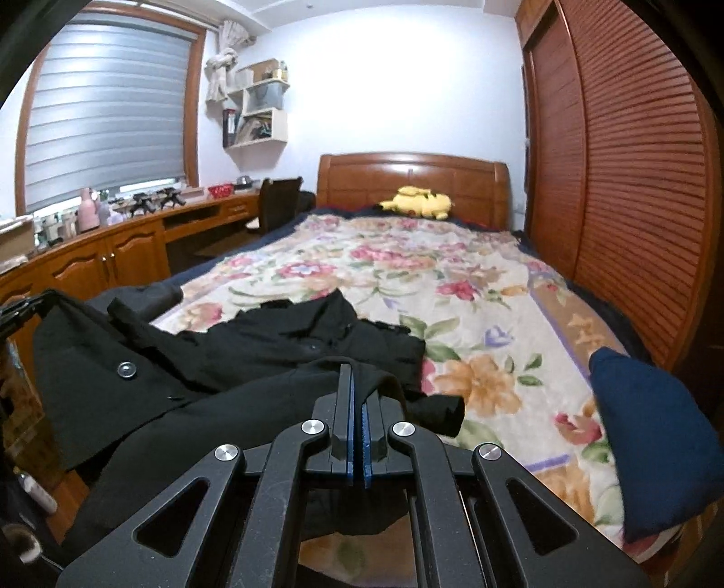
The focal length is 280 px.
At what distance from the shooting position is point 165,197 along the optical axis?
4.543 ft

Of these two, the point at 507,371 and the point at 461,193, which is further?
the point at 461,193

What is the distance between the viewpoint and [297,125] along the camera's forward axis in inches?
78.37

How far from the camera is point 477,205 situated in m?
1.753

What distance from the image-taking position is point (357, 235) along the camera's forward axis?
4.877ft

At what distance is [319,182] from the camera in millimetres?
2055

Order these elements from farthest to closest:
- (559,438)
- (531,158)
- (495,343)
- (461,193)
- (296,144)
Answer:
(296,144) > (461,193) > (531,158) > (495,343) > (559,438)

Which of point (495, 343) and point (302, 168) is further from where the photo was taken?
point (302, 168)

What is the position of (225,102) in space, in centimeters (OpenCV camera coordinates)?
(-113.3, -173.5, 179.7)

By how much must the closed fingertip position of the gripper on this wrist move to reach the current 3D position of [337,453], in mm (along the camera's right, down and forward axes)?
(-6, 7, -59)

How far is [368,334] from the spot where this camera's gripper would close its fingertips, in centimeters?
40.1

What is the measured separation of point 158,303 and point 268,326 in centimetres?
37.1

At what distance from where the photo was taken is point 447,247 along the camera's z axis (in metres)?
1.288

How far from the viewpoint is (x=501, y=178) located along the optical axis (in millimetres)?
1672

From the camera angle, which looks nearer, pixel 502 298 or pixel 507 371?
pixel 507 371

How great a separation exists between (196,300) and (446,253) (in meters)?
1.012

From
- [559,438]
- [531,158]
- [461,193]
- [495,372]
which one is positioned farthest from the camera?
[461,193]

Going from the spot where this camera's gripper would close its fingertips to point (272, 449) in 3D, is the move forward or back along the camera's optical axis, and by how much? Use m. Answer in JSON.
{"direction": "back", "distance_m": 0.062}

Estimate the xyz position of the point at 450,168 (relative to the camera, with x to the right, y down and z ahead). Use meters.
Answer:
(0.693, -0.944, 1.757)

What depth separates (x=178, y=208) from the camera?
1.334 m

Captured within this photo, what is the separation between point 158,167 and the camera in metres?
1.479

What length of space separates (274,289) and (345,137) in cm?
170.8

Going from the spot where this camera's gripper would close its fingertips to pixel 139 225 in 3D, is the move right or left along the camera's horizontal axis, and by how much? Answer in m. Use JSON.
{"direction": "left", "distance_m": 1.102}

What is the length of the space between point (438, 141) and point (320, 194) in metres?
1.008

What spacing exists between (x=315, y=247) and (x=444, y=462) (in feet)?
4.100

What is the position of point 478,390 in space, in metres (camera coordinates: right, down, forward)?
(0.199, 0.145, 0.401)

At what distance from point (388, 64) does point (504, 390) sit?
232.9cm
